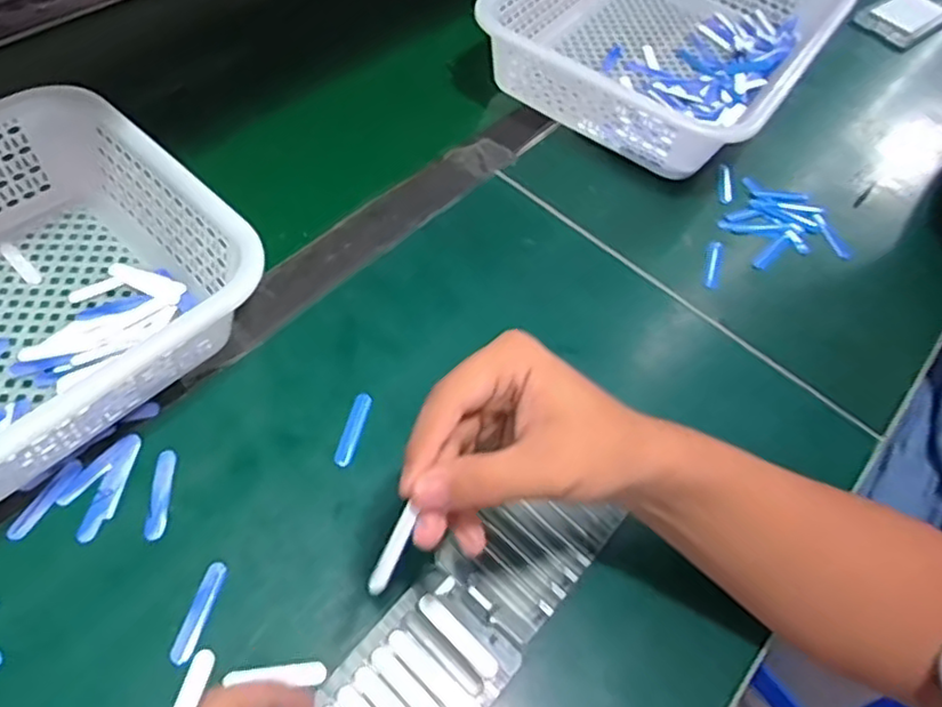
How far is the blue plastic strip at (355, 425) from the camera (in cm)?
44.5
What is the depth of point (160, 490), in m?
0.406
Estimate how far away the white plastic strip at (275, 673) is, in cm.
35.4
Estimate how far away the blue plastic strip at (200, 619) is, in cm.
37.0
